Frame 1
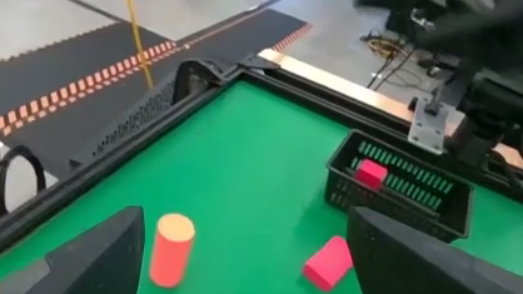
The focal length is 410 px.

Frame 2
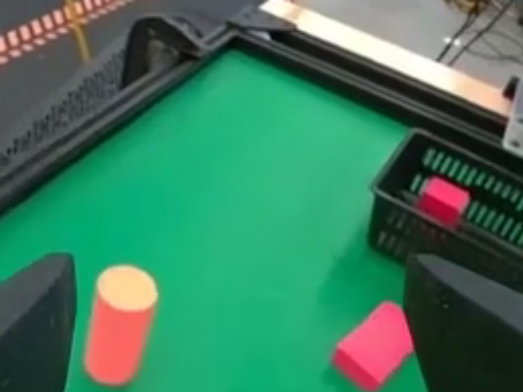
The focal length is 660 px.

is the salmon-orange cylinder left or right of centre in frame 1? left
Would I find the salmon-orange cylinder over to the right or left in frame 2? left
